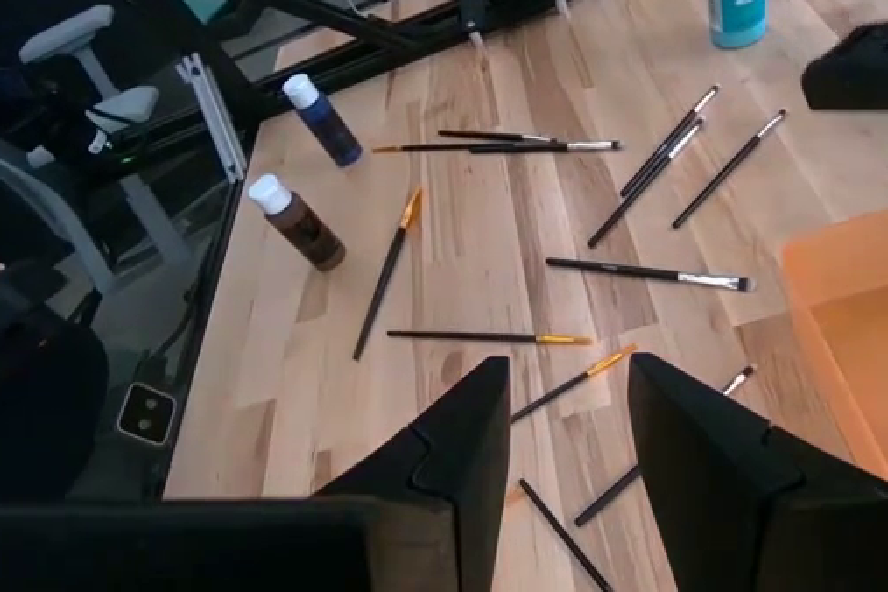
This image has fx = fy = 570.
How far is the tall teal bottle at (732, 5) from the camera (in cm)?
49.9
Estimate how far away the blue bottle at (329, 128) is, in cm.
55.4
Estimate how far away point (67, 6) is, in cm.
160.6
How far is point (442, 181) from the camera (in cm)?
54.8
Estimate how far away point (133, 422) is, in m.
0.435
